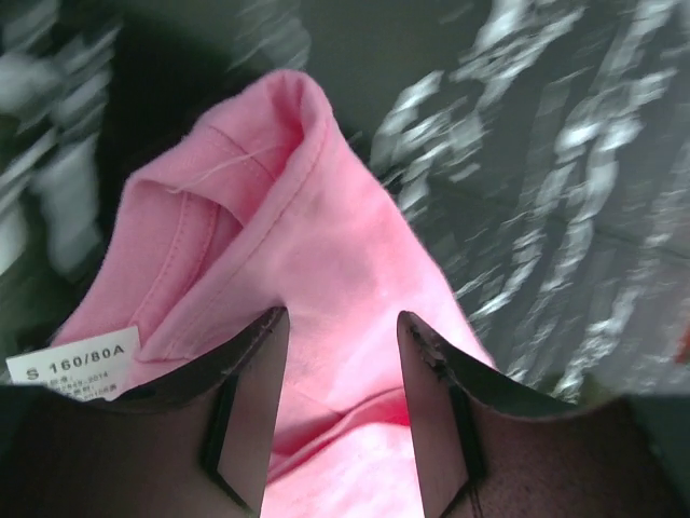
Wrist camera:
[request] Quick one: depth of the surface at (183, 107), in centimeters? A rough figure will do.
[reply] 11
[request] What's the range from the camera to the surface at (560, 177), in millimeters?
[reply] 221
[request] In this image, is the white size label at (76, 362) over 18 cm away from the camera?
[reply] No
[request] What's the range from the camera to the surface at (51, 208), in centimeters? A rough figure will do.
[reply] 10
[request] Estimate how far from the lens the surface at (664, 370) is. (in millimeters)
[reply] 494
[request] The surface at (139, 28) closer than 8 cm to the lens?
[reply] No
